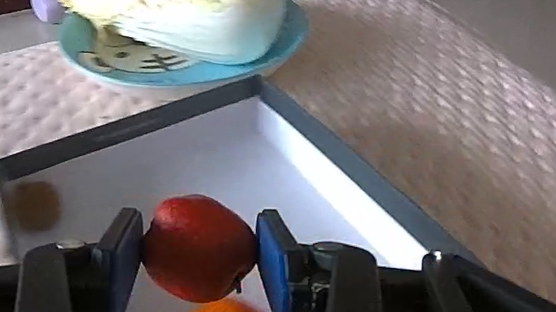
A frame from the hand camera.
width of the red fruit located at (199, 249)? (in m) About 0.030 m, judging by the image.
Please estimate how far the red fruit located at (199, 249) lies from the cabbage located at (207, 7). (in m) Estimated: 0.258 m.
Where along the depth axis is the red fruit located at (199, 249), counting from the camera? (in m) 0.138 m from the camera.
